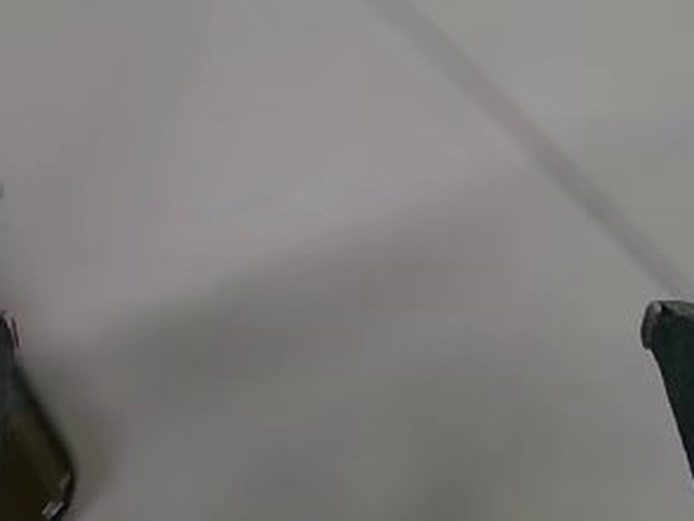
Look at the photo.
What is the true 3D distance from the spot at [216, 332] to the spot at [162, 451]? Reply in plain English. A string stretched from the spot at [216, 332] to the spot at [162, 451] would measure 33 mm.
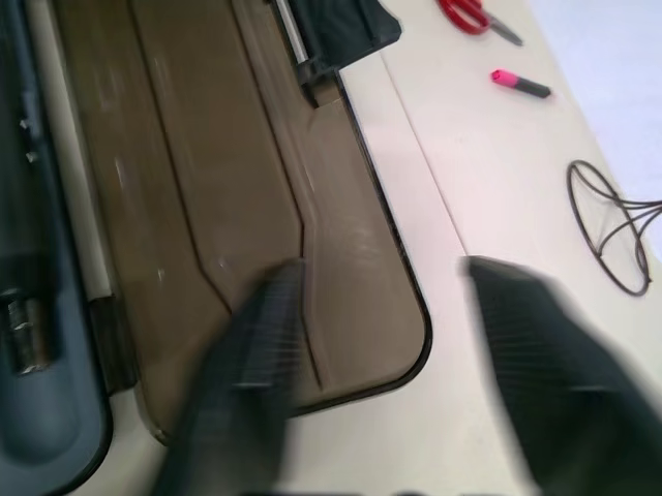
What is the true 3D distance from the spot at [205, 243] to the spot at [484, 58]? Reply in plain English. A string stretched from the spot at [205, 243] to the spot at [484, 58] would measure 400 mm.
